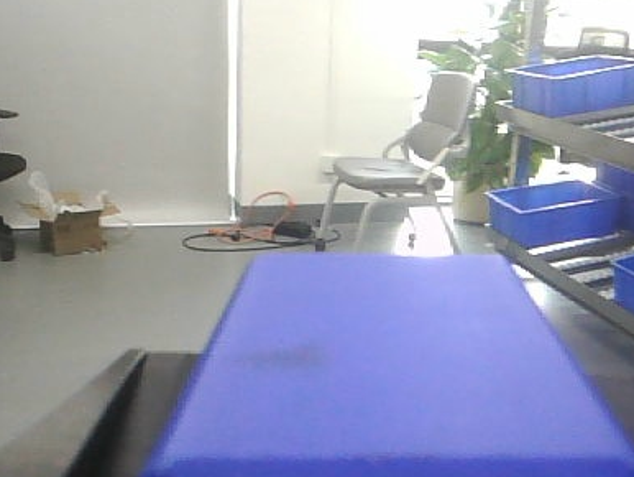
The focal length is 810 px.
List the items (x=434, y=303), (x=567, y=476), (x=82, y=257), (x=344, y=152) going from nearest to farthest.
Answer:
(x=567, y=476), (x=434, y=303), (x=82, y=257), (x=344, y=152)

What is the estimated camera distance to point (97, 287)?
314.8cm

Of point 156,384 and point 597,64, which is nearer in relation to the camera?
point 156,384

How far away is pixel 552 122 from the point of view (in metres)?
2.886

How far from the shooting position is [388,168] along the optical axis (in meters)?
3.449

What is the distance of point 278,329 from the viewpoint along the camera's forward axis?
95 millimetres

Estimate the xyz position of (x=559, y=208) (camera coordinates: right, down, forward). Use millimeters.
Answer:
(915, -116, 3041)

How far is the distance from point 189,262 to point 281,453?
3.435m

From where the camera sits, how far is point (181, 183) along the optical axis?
3.826 m

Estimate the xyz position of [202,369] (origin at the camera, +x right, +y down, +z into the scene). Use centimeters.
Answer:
(-1.2, 1.4, 8.7)

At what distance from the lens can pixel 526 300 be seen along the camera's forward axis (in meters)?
0.105

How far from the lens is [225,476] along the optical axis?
0.070 m

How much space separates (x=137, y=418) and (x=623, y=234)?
3.228 meters

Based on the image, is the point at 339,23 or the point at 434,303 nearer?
the point at 434,303

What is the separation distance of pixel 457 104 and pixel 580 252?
32.51 inches

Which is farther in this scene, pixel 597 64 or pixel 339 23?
pixel 339 23

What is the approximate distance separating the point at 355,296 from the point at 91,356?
260.3 centimetres

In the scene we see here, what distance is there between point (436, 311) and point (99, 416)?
4.2 centimetres

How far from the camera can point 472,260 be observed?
119 mm

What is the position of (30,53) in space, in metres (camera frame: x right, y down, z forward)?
(-1.184, -0.766, 3.487)

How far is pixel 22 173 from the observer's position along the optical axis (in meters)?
3.597

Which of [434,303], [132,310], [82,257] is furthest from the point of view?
[82,257]

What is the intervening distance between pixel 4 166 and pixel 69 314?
815mm
